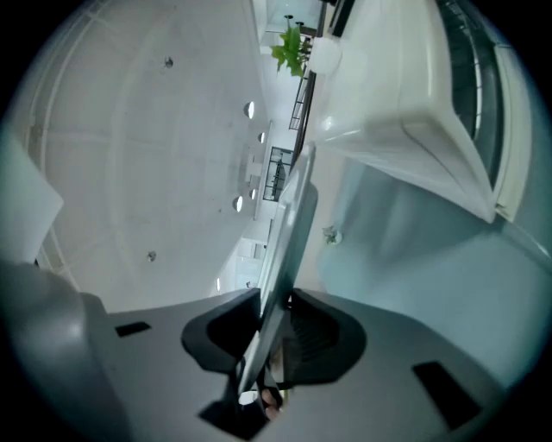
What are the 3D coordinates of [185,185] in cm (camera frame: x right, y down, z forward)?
(-229.0, -95.8, 278.9)

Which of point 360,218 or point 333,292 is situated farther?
point 333,292

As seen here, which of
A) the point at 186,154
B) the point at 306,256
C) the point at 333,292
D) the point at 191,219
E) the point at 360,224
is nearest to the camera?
the point at 360,224

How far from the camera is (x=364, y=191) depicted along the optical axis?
43.8 centimetres

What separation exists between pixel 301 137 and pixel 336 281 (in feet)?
2.348

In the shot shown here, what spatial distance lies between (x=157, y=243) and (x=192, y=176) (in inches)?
73.15

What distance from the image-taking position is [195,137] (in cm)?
258.2

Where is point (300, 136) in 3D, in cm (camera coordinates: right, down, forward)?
(12.2, -45.9, 60.9)

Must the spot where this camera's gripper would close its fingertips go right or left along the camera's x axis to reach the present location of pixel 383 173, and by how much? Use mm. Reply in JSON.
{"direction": "right", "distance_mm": 355}

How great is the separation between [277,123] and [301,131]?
612.6 centimetres

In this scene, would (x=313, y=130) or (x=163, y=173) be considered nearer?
(x=313, y=130)

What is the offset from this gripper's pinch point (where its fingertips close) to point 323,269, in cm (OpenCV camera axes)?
(25.2, 19.2, 54.0)

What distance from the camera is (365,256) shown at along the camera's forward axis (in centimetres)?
38.2

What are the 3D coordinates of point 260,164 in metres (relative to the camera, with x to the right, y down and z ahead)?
(-0.803, -2.703, 5.620)

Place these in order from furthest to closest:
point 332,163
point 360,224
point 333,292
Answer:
point 332,163, point 333,292, point 360,224

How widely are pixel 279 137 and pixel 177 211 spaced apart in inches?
203.44

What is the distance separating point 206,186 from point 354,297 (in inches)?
162.99

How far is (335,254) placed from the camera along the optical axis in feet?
1.884

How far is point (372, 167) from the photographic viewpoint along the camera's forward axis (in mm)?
401

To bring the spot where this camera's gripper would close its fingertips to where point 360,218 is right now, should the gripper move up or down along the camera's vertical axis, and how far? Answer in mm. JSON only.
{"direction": "up", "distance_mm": 71}

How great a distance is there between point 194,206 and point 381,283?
396.1 centimetres

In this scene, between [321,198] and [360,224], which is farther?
[321,198]

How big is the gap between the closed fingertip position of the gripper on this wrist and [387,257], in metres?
0.361

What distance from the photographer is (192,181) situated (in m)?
2.977

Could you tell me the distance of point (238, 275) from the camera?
5208mm

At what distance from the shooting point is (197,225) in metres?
3.479

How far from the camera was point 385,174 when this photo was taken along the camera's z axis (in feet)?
1.100
